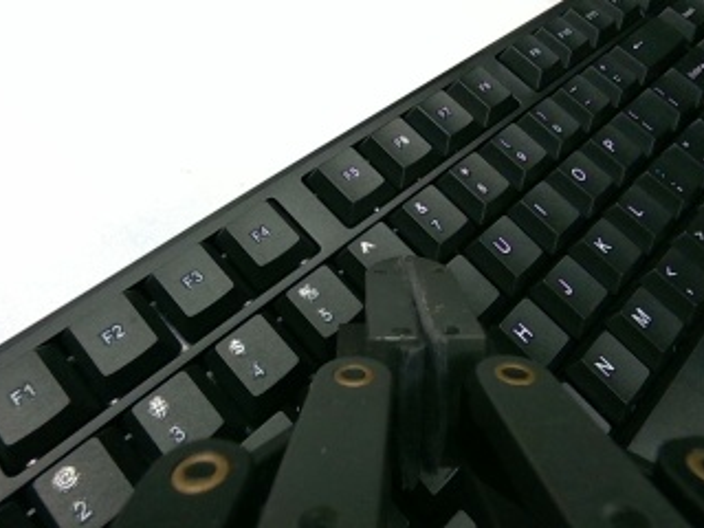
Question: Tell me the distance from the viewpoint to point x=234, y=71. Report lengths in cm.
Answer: 16.8 cm.

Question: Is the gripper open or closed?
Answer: Closed

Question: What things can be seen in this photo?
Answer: A black keyboard on a white surface, with a dark gripper in front of it.

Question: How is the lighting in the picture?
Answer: Bright, with an overexposed white background

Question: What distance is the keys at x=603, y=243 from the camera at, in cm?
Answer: 12.7 cm.

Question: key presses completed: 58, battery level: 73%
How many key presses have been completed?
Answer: 58 key presses have been completed.

